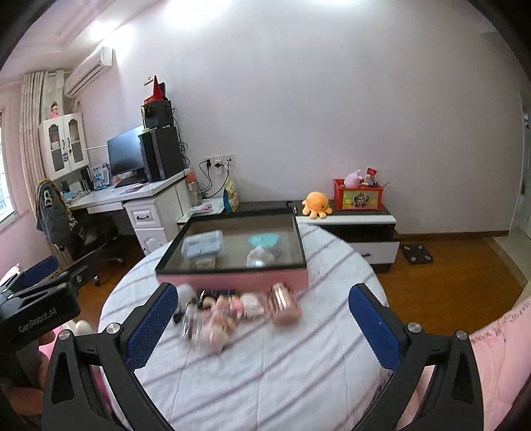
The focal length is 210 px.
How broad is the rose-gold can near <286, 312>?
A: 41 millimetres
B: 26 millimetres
A
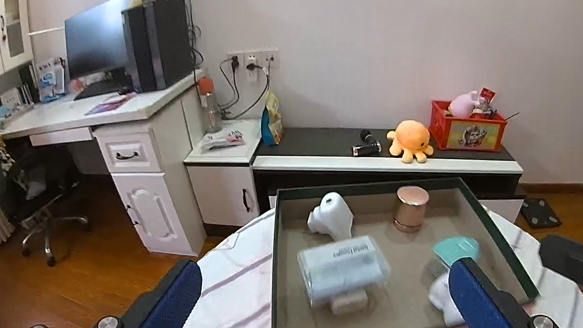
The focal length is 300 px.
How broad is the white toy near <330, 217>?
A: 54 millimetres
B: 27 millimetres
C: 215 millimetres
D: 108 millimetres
A
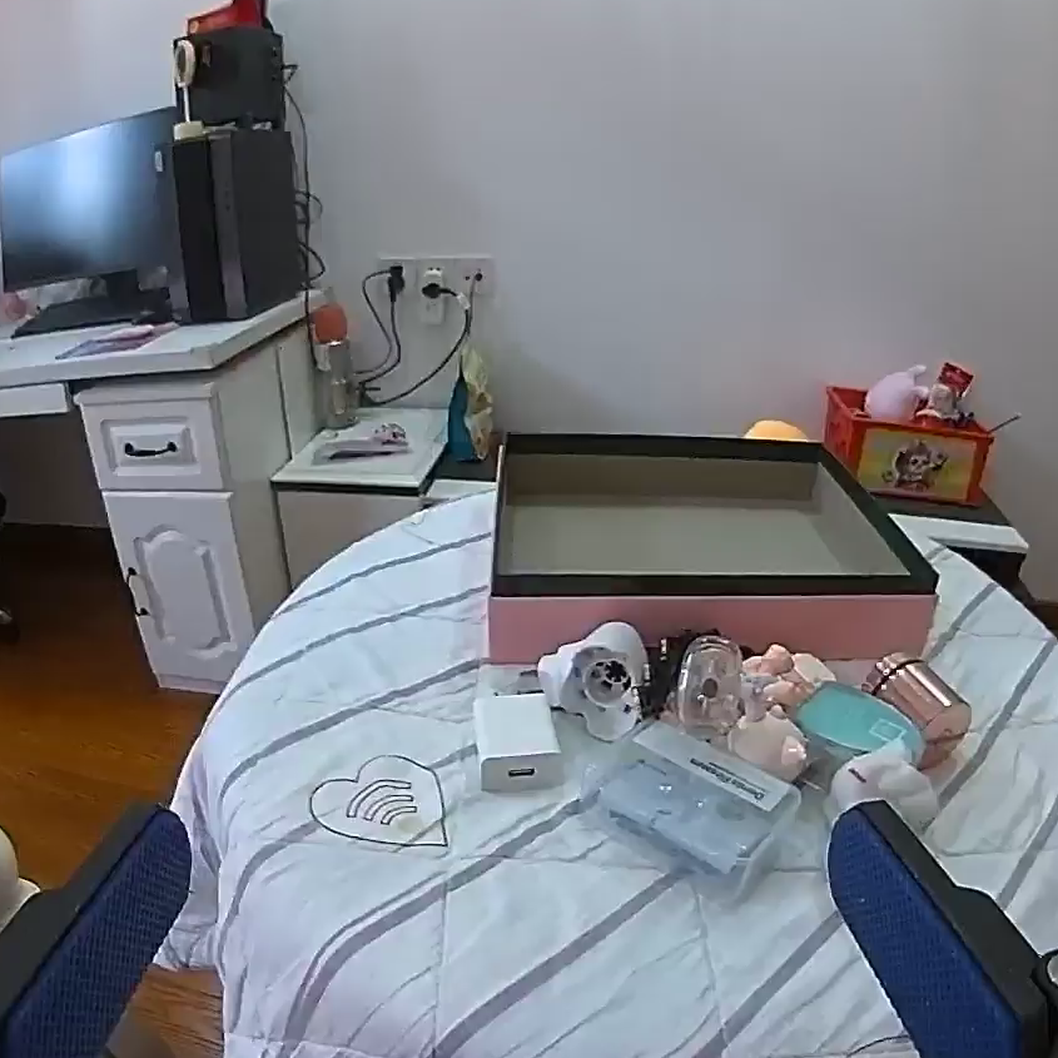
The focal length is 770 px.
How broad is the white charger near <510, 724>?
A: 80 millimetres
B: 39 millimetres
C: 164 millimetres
B
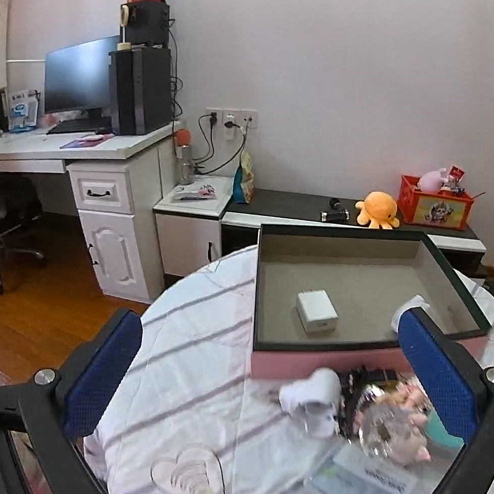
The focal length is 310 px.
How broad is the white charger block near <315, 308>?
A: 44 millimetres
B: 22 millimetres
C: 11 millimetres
A
